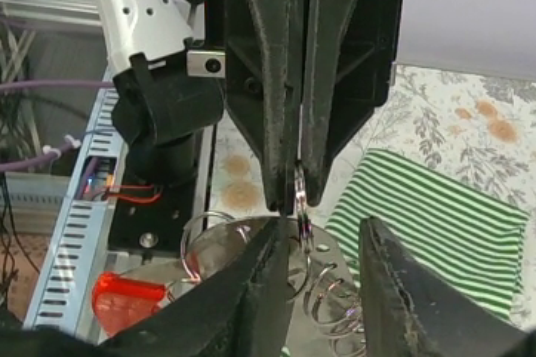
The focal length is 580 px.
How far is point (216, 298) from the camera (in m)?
0.091
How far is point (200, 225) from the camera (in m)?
0.550
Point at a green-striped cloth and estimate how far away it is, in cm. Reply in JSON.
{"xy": [462, 231], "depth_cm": 59.3}
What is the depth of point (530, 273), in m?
0.591
